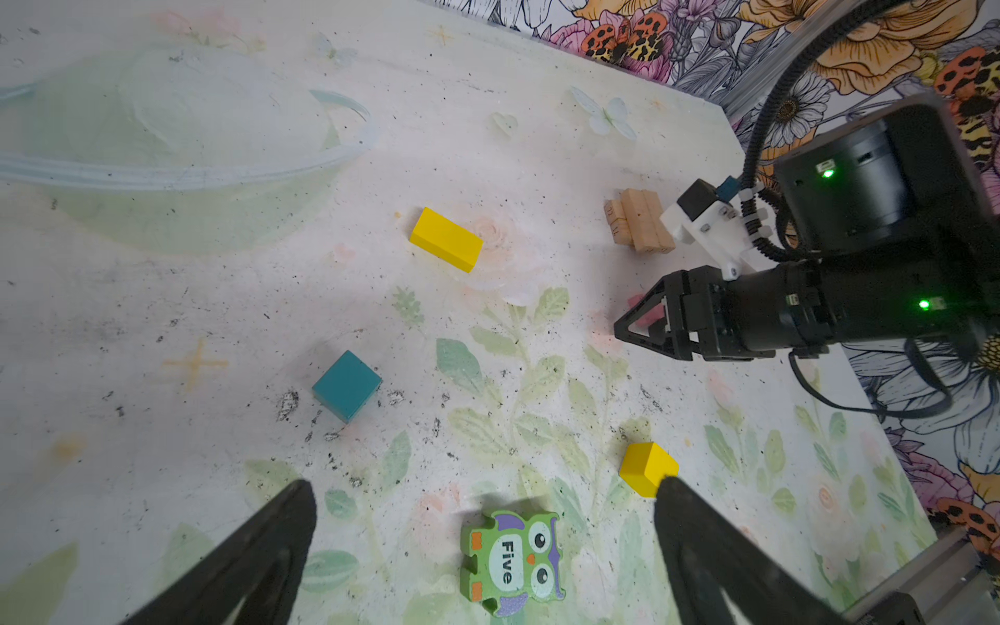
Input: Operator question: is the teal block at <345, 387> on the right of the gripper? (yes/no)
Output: No.
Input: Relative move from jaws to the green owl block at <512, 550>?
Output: 1.8 cm to the right; 15.7 cm down; 7.9 cm forward.
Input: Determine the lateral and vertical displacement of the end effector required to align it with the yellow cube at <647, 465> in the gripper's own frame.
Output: 13.4 cm to the right; 15.5 cm down.
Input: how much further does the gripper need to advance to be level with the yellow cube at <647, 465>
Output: 13.9 cm.
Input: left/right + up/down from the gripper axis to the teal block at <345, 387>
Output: 8.7 cm to the left; 5.7 cm down.
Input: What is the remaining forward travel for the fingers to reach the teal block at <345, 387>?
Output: 11.5 cm.
